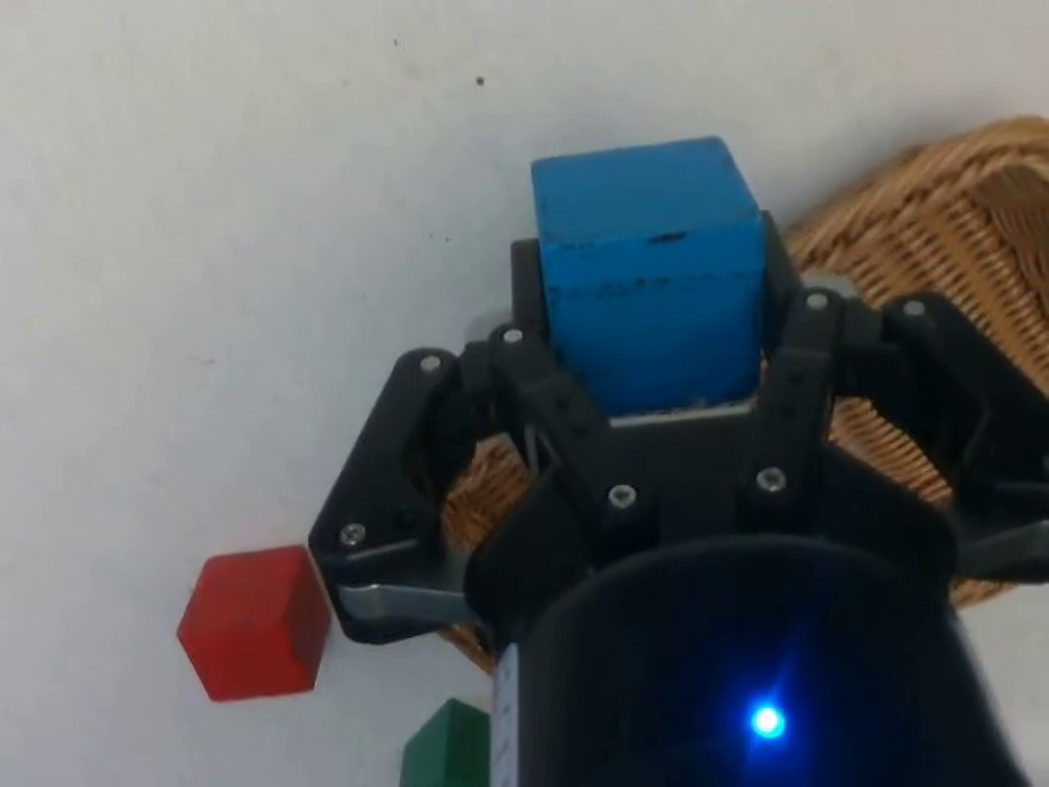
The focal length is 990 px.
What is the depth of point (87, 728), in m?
0.56
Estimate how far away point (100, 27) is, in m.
0.34
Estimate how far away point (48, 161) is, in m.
0.37
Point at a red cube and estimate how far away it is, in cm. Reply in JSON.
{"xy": [254, 623], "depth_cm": 44.0}
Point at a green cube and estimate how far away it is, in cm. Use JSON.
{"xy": [451, 751], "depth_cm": 51.7}
